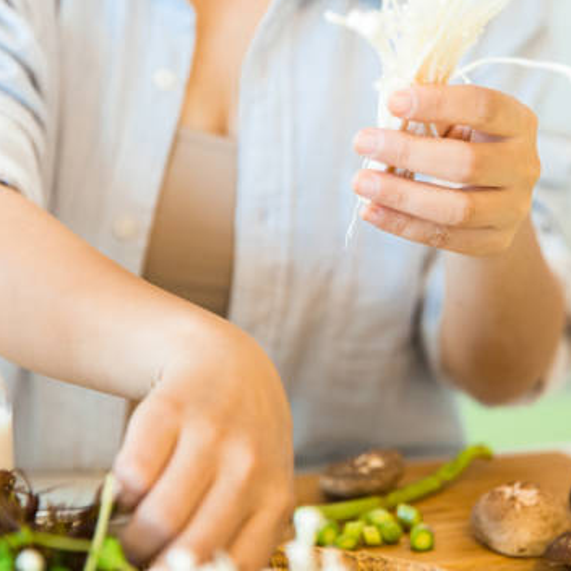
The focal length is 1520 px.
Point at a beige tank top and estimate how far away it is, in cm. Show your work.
Pixel: (195, 221)
Edge pixels: (190, 300), (203, 132)
Size in the image = √((203 - 190)² + (300 - 132)²) = 169 px
Physical size ≈ 9.9 cm
Depth = focal length × physical size / size in the image = 1520 × 9.9 / 169 = 89.0 cm
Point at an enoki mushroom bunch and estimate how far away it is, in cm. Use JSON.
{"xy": [443, 17], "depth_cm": 64.9}
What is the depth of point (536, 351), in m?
0.863
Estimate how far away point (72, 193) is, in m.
0.872
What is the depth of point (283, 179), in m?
0.889
